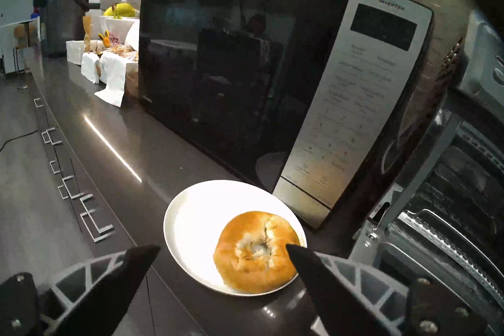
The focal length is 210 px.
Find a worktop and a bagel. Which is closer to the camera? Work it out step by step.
Worktop: pixel (137, 161), depth ≈ 37.4 cm
Bagel: pixel (256, 251), depth ≈ 22.6 cm
Depths: 22.6 < 37.4
Answer: bagel
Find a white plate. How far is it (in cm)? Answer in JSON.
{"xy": [187, 221], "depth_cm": 28.3}
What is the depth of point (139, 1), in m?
1.005
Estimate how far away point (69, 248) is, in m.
1.112
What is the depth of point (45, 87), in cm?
59.0
